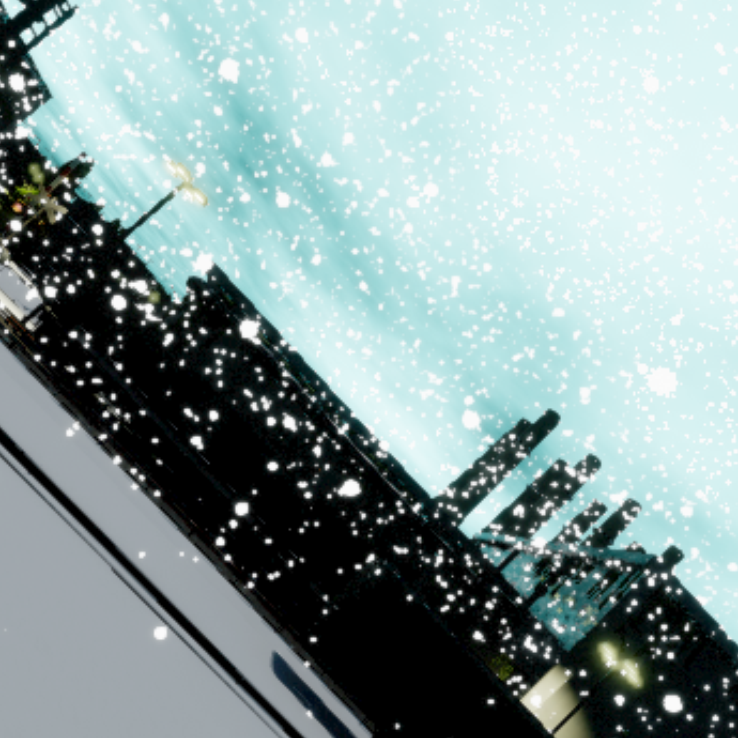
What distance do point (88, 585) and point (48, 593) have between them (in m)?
1.69

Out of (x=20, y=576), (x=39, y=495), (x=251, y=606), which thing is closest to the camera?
(x=20, y=576)

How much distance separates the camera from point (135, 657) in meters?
8.97

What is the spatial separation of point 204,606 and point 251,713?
3283mm

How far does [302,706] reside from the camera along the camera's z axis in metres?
14.4

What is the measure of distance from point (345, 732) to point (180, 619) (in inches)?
272

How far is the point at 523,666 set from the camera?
125ft

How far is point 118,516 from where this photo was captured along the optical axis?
14395 mm

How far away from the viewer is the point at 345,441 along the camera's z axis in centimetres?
4419

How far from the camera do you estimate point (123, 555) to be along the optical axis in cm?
1206

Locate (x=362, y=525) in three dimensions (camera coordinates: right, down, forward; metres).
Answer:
(-0.39, 8.76, 36.74)

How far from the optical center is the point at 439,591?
36.6m

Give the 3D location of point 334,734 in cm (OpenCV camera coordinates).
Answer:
(-80, 862, 1485)

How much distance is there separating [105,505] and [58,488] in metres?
2.27

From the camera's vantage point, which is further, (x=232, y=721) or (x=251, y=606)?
(x=251, y=606)

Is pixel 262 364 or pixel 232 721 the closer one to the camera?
pixel 232 721

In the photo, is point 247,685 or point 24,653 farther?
point 247,685

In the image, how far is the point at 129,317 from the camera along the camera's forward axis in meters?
27.8

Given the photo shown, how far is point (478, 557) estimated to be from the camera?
4456cm

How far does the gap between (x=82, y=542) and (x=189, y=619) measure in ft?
7.97

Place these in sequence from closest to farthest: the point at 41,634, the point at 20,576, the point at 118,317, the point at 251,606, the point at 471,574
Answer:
the point at 41,634 → the point at 20,576 → the point at 251,606 → the point at 118,317 → the point at 471,574

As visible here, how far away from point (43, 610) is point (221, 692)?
14.9ft

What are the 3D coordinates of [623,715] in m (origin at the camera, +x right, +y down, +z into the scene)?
(13.77, 18.80, 34.95)
